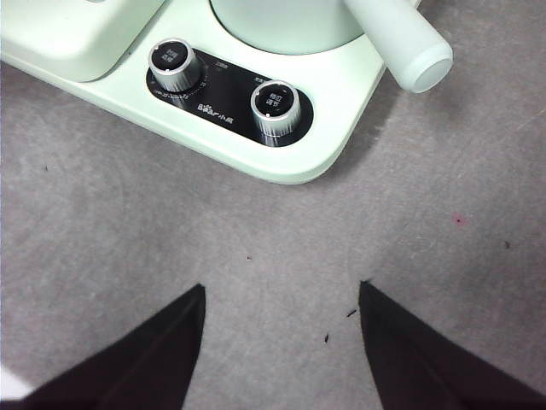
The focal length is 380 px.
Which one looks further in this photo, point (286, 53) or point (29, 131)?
point (29, 131)

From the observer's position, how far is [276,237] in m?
0.304

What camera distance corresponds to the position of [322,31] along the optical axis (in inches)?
10.77

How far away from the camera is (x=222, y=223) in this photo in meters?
0.313

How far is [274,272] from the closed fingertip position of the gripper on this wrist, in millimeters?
173

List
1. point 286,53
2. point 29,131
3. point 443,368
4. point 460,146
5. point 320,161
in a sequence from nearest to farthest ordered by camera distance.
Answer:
point 443,368, point 320,161, point 286,53, point 460,146, point 29,131

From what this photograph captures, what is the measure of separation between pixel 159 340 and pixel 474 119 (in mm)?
320

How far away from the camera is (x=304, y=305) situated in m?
0.284

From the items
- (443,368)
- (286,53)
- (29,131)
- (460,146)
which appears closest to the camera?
(443,368)

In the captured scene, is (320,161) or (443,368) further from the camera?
(320,161)

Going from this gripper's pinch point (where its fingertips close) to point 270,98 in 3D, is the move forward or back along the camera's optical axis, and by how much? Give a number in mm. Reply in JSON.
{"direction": "forward", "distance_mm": 137}

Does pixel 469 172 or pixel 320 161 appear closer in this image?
pixel 320 161

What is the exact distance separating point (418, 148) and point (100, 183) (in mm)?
273

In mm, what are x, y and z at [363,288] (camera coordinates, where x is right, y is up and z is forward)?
(26, -27, 122)

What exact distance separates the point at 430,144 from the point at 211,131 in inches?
7.05

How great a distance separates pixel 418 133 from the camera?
32.4cm

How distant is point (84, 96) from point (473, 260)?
332mm

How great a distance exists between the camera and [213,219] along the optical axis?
0.315 metres

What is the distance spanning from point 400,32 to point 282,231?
0.162 metres

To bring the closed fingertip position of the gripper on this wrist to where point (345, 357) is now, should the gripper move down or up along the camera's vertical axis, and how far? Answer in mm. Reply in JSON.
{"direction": "down", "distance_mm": 77}

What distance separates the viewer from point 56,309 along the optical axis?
0.300 m

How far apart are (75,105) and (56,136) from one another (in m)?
0.035

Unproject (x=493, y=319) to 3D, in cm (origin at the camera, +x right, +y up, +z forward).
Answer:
(14.8, -8.0, 26.8)

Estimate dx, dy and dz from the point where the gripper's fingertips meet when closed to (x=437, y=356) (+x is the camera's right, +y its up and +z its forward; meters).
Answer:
(0.031, -0.001, -0.045)

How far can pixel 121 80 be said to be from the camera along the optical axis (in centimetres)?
30.0

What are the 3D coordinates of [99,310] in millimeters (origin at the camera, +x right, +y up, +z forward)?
(-138, -82, 297)

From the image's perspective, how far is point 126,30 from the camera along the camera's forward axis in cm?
29.9
